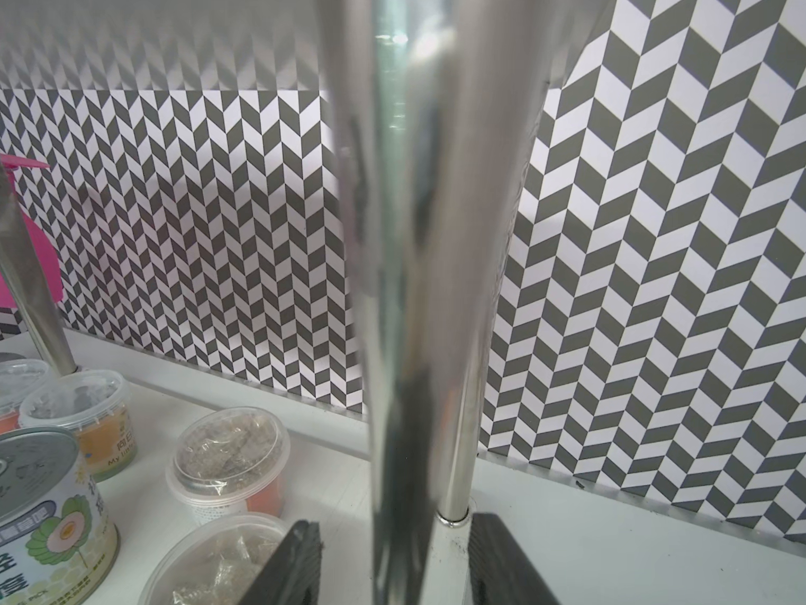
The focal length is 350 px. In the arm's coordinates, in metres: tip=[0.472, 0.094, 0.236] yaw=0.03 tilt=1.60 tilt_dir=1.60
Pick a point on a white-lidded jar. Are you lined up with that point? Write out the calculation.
White-lidded jar: at (225, 468)
Spot straight below the gripper: (377, 527)
Error right in the picture ≈ -0.096 m
Error up in the picture ≈ 0.106 m
Picture right, in the arm's axes = (cos(yaw), sin(yaw)) = (cos(0.03), sin(0.03)) = (1.000, 0.030)
Picture up, in the arm's axes = (-sin(yaw), cos(yaw)) = (-0.030, 1.000)
Move = error right × picture right + error up × picture up = -0.096 × (1.000, 0.030) + 0.106 × (-0.030, 1.000) = (-0.099, 0.103) m
New position = tip + move = (0.472, 0.094) + (-0.099, 0.103) = (0.373, 0.197) m
Length of the move = √((-0.099)² + 0.103²) = 0.143 m
Lined up (within 0.02 m)? 0.143 ≥ 0.02, so no
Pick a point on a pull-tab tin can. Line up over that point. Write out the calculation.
Pull-tab tin can: at (2, 521)
Spot straight below the gripper: (377, 527)
Error right in the picture ≈ -0.189 m
Error up in the picture ≈ 0.059 m
Picture right, in the arm's axes = (cos(yaw), sin(yaw)) = (cos(0.03), sin(0.03)) = (1.000, 0.030)
Picture up, in the arm's axes = (-sin(yaw), cos(yaw)) = (-0.030, 1.000)
Move = error right × picture right + error up × picture up = -0.189 × (1.000, 0.030) + 0.059 × (-0.030, 1.000) = (-0.191, 0.053) m
New position = tip + move = (0.472, 0.094) + (-0.191, 0.053) = (0.281, 0.147) m
Length of the move = √((-0.191)² + 0.053²) = 0.198 m
Lined up already (within 0.02 m)? 0.198 ≥ 0.02, so no
